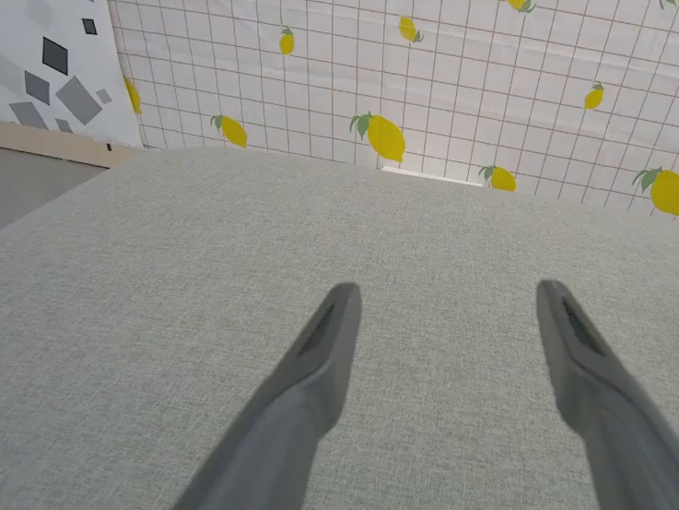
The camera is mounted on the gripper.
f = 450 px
[INFO] line length the point at column 472, row 287 to the lemon-print grid panel at column 444, row 68 (cm): 66.8
[INFO] depth to the point at column 378, row 456 (cm): 18.7
